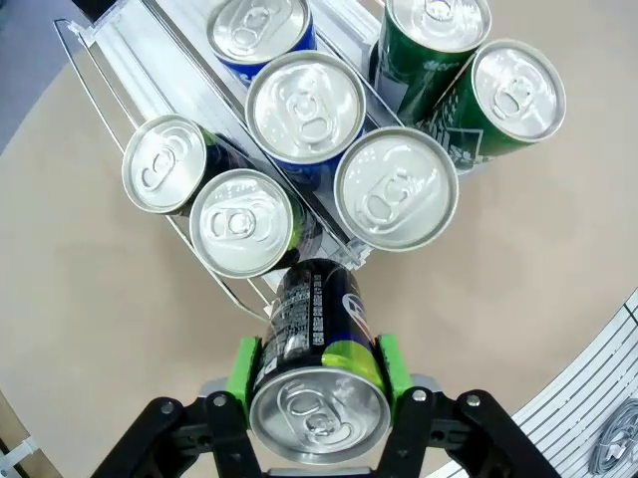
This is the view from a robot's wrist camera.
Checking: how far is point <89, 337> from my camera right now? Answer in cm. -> 31.5
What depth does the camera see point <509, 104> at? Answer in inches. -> 5.5
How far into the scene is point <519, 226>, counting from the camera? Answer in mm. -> 278
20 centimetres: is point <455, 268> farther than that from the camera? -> yep
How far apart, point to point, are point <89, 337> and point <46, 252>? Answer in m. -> 0.106
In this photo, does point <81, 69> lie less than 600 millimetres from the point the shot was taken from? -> yep
